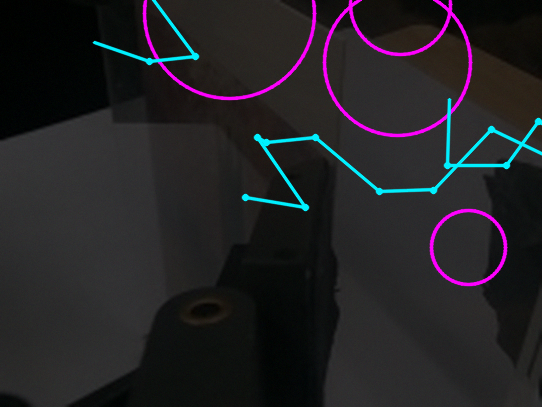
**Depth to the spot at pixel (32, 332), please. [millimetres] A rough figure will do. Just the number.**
398

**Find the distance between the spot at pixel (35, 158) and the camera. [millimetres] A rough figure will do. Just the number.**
553

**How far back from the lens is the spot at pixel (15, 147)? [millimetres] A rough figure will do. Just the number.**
572

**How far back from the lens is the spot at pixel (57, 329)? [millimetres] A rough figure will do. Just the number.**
397

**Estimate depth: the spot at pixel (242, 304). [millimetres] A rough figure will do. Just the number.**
70

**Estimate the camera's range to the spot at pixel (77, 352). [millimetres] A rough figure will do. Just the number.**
380

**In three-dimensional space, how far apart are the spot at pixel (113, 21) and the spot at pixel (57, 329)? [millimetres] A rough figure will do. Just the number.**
220

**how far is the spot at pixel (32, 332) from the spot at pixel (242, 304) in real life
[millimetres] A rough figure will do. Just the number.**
362

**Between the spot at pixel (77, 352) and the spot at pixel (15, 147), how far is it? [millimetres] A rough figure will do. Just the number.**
260

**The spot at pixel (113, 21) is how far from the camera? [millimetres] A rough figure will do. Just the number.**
248

